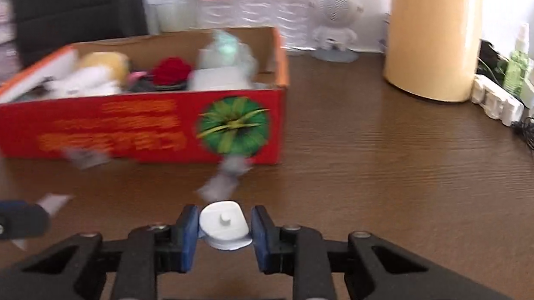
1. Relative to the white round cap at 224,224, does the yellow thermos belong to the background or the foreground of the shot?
The background
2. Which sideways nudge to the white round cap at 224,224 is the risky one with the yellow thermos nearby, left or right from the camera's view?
Right
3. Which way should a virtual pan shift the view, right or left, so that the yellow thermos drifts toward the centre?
Right
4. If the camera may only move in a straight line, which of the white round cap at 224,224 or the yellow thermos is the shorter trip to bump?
The white round cap
